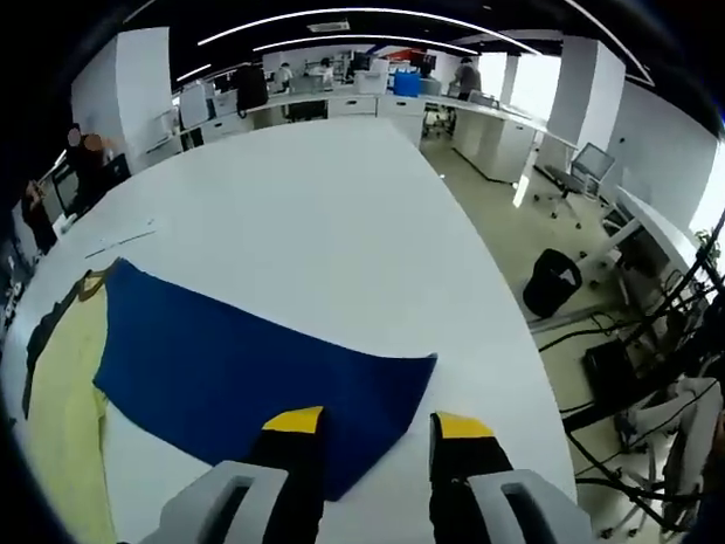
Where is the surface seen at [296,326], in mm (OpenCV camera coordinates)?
(-48, 39, 172)

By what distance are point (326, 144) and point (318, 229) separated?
33.9 centimetres

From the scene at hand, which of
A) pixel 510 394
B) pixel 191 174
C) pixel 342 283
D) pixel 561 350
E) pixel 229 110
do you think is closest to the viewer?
pixel 510 394

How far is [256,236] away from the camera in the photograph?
9.90 inches

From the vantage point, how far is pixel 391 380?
142 millimetres

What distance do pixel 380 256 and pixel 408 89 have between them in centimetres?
227.7

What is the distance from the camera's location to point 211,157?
541 mm

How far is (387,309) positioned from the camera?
182 mm

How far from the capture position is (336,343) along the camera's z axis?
162mm

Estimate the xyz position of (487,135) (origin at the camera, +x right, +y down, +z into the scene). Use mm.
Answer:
(1284, -1499, 2103)

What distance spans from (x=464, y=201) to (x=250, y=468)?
2129 mm

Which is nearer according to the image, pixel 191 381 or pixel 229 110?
pixel 191 381

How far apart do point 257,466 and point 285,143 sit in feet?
2.054

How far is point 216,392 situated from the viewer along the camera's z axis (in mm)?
132

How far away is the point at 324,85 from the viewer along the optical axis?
8.521 feet

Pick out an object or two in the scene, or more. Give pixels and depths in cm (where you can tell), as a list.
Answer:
- blue sleeve (260, 366): 14.8 cm
- thin pale strip (119, 241)

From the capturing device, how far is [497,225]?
1.654 meters

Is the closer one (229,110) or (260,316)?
(260,316)
